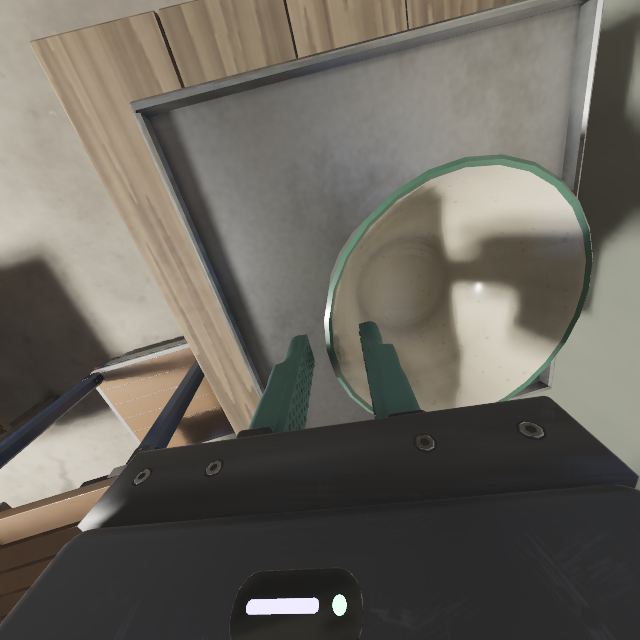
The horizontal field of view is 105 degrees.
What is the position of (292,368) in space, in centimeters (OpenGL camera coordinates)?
(-1.3, -2.3, -11.8)

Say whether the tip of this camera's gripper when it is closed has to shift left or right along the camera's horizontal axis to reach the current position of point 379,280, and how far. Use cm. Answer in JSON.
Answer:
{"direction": "right", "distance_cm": 3.7}

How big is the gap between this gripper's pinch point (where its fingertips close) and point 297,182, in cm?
11.0

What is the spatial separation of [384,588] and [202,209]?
0.191 m

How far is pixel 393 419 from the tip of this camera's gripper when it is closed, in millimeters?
92

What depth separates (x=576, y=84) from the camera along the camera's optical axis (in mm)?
164

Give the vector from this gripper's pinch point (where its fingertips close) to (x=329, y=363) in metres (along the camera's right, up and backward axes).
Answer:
(-0.001, -0.025, -0.067)

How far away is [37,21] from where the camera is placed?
0.804 metres

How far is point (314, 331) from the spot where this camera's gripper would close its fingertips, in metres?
0.056

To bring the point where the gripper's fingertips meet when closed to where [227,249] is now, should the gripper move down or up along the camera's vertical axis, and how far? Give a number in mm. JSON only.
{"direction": "up", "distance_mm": 64}

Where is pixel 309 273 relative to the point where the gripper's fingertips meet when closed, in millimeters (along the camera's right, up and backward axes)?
(-18, 50, -36)

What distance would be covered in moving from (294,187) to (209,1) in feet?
1.068

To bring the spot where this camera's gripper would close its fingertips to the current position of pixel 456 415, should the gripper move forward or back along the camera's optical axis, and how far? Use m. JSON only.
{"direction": "back", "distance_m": 0.095}

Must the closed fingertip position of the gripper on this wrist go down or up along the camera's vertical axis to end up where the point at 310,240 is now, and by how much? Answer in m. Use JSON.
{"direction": "up", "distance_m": 0.072}

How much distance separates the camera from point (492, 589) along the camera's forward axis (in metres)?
0.032

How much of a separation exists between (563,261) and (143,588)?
20.9 cm

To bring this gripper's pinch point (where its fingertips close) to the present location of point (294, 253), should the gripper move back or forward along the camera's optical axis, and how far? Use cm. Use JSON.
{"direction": "forward", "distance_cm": 2.9}

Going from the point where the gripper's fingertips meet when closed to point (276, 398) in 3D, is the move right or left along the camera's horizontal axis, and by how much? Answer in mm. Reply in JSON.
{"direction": "left", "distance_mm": 27}

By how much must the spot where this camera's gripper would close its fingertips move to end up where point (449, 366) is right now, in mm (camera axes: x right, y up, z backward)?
(91, -22, -39)

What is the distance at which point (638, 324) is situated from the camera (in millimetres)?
297
